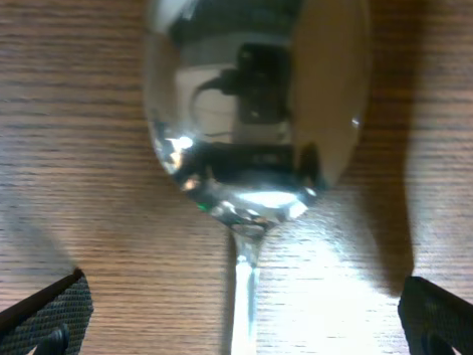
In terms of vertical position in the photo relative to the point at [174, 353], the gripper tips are further up.
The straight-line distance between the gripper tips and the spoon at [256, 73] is 64 millimetres.
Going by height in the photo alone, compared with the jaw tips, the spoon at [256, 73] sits higher.
